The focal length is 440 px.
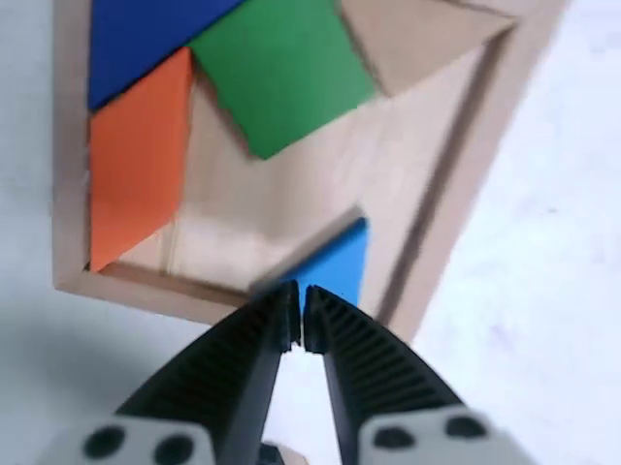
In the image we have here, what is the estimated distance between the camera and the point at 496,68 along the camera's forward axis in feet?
0.374

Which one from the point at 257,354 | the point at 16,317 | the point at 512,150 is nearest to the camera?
the point at 257,354

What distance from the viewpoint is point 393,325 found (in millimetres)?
151

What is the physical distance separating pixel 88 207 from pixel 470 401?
15.4 centimetres

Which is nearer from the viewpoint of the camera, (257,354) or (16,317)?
(257,354)

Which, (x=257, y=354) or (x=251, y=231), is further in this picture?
(x=251, y=231)

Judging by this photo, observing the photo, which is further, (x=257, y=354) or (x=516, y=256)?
(x=516, y=256)

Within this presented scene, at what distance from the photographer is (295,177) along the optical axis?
0.441ft

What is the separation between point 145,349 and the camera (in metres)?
0.166

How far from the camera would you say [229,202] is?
0.455 ft

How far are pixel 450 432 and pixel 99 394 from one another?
0.496 ft

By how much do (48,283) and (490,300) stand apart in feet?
0.502

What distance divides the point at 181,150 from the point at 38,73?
0.045m

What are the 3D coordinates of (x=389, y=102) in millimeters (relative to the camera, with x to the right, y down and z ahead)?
(24, -35, 123)

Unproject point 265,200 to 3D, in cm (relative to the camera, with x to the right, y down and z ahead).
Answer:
(-1.2, -0.8, 13.8)

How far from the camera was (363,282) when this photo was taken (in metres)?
0.149

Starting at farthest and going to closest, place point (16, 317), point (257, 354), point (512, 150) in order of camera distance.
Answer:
point (16, 317)
point (512, 150)
point (257, 354)

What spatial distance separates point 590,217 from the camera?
0.448ft

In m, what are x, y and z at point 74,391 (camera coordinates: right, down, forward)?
(-0.092, 0.066, 0.176)

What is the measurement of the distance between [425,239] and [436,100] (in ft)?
0.134

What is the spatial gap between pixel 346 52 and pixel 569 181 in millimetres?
77

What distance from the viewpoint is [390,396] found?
85 millimetres

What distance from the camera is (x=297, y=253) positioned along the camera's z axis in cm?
14.6
